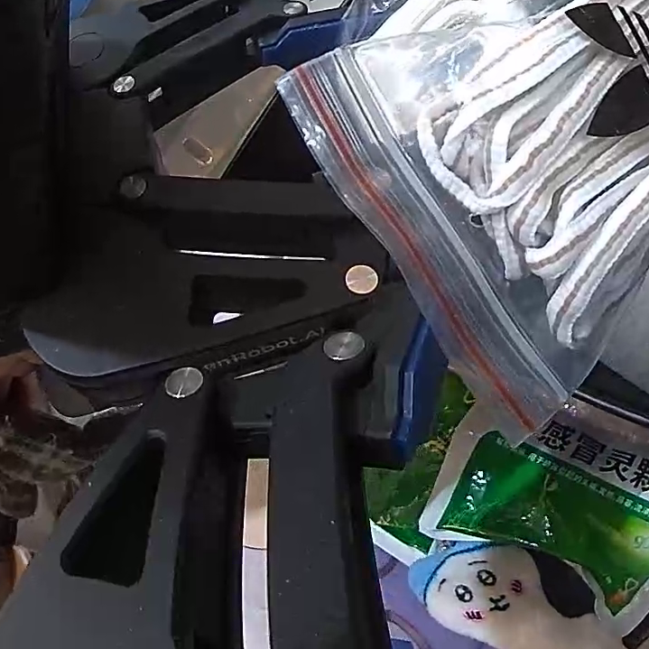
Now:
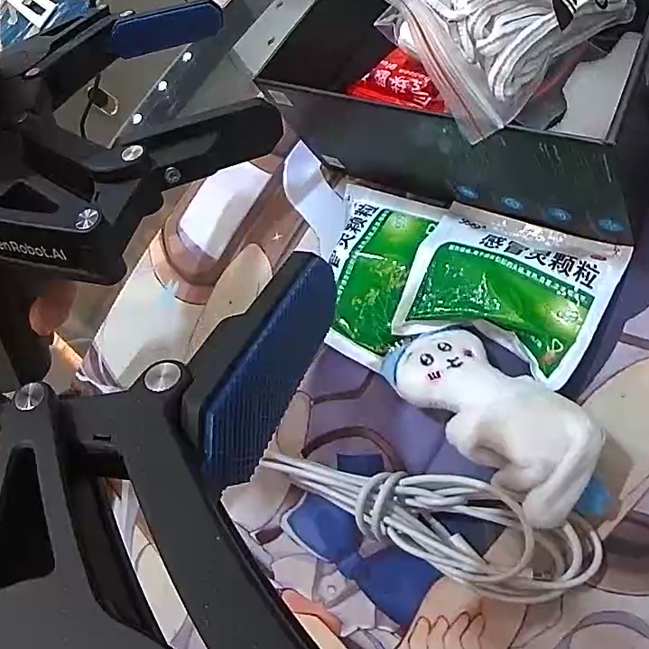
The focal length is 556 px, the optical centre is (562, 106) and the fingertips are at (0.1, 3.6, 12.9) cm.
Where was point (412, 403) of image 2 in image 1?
[445, 626]
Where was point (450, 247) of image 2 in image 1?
[499, 441]
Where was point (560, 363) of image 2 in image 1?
[631, 600]
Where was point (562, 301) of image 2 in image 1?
[644, 523]
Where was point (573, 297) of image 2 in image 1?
out of view
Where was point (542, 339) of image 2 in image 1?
[612, 576]
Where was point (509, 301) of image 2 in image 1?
[574, 532]
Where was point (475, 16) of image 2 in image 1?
[523, 205]
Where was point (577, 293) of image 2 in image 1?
out of view
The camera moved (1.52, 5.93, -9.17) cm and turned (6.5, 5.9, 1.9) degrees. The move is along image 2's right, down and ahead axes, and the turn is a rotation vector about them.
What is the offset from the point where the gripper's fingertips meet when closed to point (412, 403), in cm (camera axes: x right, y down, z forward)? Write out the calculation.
Same point in image 1: (445, 626)
Lens distortion: too large to triangulate
Estimated depth ≈ 17.6 cm
Right of the camera ≈ -5.5 cm
Down from the camera ≈ 10.8 cm
Offset = (right, down, depth) - fingertips = (-5.5, 10.8, 17.6) - (0.1, 3.6, 12.9) = (-5.6, 7.2, 4.7) cm
Between the fingers? no
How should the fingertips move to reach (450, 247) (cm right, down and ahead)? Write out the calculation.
Same point in image 1: (499, 441)
Lens distortion: too large to triangulate
Estimated depth ≈ 22.0 cm
Right of the camera ≈ -4.6 cm
Down from the camera ≈ 5.8 cm
Offset = (right, down, depth) - fingertips = (-4.6, 5.8, 22.0) - (0.1, 3.6, 12.9) = (-4.7, 2.2, 9.1) cm
Between the fingers? no
